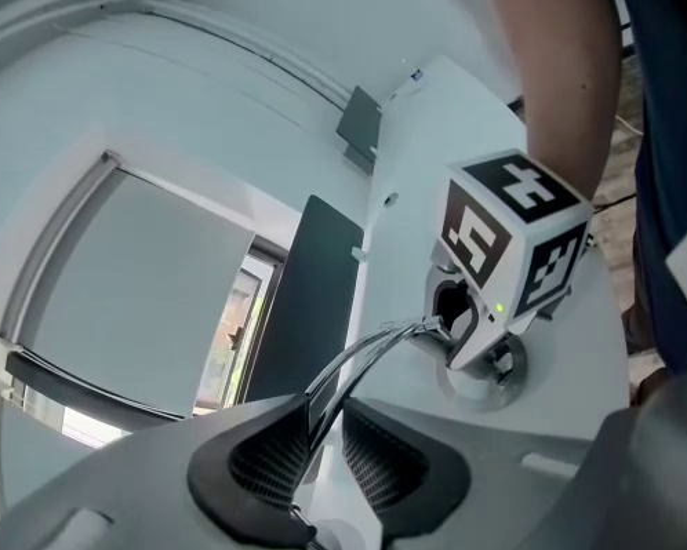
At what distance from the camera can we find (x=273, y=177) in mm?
662

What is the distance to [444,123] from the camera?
657 millimetres

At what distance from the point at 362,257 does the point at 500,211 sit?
1.970ft

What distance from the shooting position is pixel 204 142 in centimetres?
53.8

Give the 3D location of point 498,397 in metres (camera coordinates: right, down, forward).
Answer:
(0.238, 0.179, 0.244)

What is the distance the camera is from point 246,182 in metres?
0.589

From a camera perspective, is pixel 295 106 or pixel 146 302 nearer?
pixel 146 302

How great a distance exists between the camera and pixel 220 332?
0.846 metres

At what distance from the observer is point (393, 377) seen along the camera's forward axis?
418mm

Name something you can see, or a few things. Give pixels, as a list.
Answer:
- curved rods (371, 360)

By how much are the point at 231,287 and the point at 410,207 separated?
0.641m

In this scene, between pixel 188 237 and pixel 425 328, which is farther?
pixel 188 237

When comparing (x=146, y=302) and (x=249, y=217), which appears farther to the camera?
(x=249, y=217)

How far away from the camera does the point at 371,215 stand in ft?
2.618

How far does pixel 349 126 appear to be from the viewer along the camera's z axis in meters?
0.890

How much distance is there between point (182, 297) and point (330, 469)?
655 millimetres

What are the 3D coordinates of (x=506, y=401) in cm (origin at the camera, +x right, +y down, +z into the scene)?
(24.7, 18.1, 23.3)

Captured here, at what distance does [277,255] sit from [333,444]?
0.721 metres
